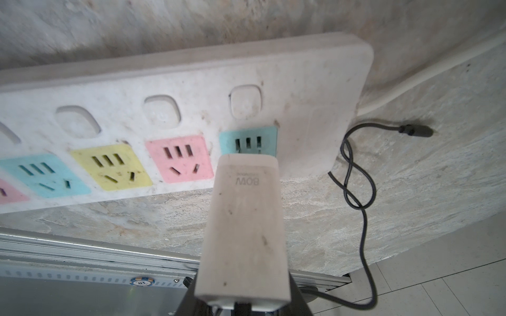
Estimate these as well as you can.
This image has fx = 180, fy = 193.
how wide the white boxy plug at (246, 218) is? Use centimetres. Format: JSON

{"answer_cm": 3.4}

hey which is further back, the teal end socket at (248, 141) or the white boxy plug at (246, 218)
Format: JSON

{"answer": "teal end socket"}

